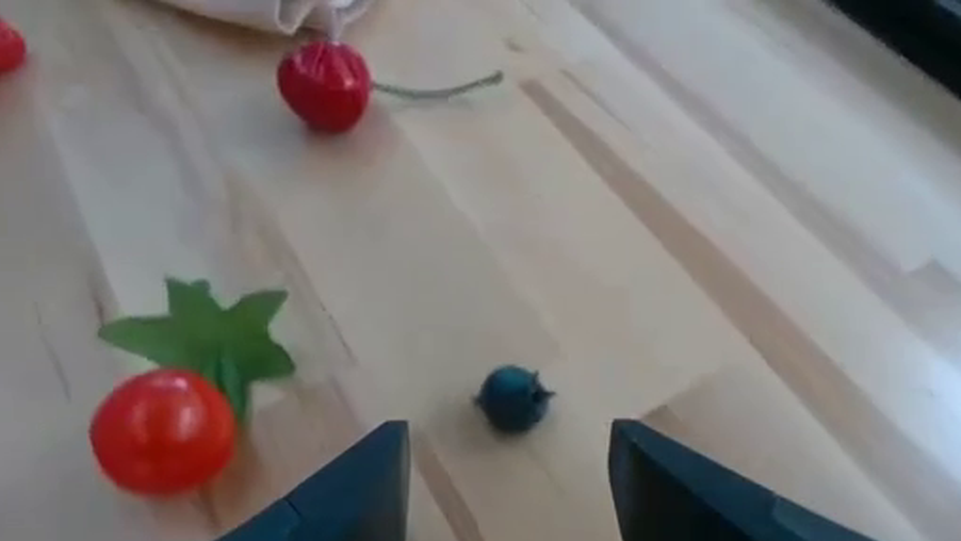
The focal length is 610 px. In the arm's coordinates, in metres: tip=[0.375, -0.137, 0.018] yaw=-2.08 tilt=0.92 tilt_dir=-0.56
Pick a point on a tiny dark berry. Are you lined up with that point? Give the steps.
Tiny dark berry: at (513, 398)
Going straight down, the gripper lands at: (504, 492)
Offset right in the image ≈ 0.003 m
Offset up in the image ≈ 0.020 m
Image right, in the arm's axes = (cos(yaw), sin(yaw)) = (cos(-2.08), sin(-2.08)) = (-0.487, -0.873)
Image up, in the arm's axes = (-sin(yaw), cos(yaw)) = (0.873, -0.487)
Move = offset right × image right + offset up × image up = 0.003 × (-0.487, -0.873) + 0.020 × (0.873, -0.487) = (0.016, -0.012) m
Target = tip + move = (0.375, -0.137) + (0.016, -0.012) = (0.391, -0.149) m
Distance to move = √(0.016² + (-0.012)²) = 0.02000 m
Lined up (within 0.02 m)? 0.02000 ≥ 0.02, so no
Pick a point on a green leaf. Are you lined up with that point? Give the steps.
Green leaf: at (204, 336)
Going straight down, the gripper lands at: (504, 492)
Offset right in the image ≈ -0.068 m
Offset up in the image ≈ 0.032 m
Image right, in the arm's axes = (cos(yaw), sin(yaw)) = (cos(-2.08), sin(-2.08)) = (-0.487, -0.873)
Image up, in the arm's axes = (-sin(yaw), cos(yaw)) = (0.873, -0.487)
Move = offset right × image right + offset up × image up = -0.068 × (-0.487, -0.873) + 0.032 × (0.873, -0.487) = (0.061, 0.044) m
Target = tip + move = (0.375, -0.137) + (0.061, 0.044) = (0.436, -0.093) m
Distance to move = √(0.061² + 0.044²) = 0.075 m
Lined up (within 0.02 m)? 0.075 ≥ 0.02, so no
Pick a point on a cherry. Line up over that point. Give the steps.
Cherry: at (325, 85)
Going straight down, the gripper lands at: (504, 492)
Offset right in the image ≈ -0.048 m
Offset up in the image ≈ 0.107 m
Image right, in the arm's axes = (cos(yaw), sin(yaw)) = (cos(-2.08), sin(-2.08)) = (-0.487, -0.873)
Image up, in the arm's axes = (-sin(yaw), cos(yaw)) = (0.873, -0.487)
Move = offset right × image right + offset up × image up = -0.048 × (-0.487, -0.873) + 0.107 × (0.873, -0.487) = (0.117, -0.010) m
Target = tip + move = (0.375, -0.137) + (0.117, -0.010) = (0.492, -0.147) m
Distance to move = √(0.117² + (-0.010)²) = 0.117 m
Already lined up (within 0.02 m)? 0.117 ≥ 0.02, so no
